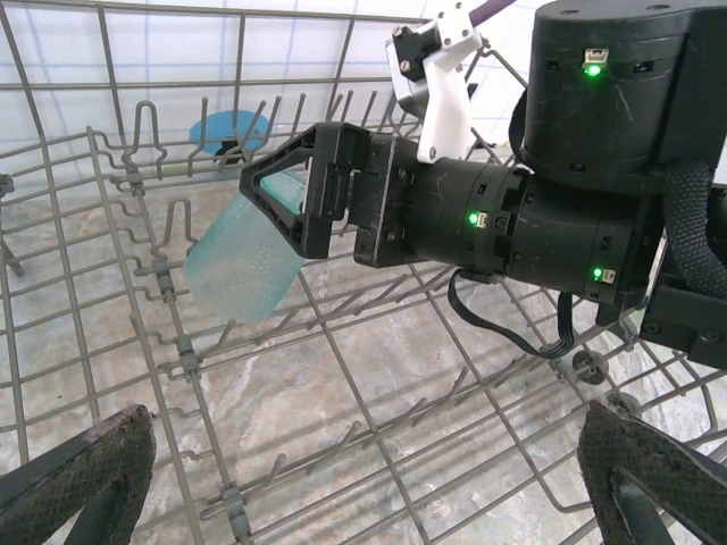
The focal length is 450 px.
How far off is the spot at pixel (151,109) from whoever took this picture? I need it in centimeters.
About 42.2 cm.
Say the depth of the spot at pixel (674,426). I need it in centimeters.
About 45.3 cm.
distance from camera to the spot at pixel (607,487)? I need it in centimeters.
About 8.5 cm.
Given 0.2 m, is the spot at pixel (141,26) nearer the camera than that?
No.
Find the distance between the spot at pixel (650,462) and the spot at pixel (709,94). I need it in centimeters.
About 13.0 cm.
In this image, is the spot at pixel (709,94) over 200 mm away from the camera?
No.
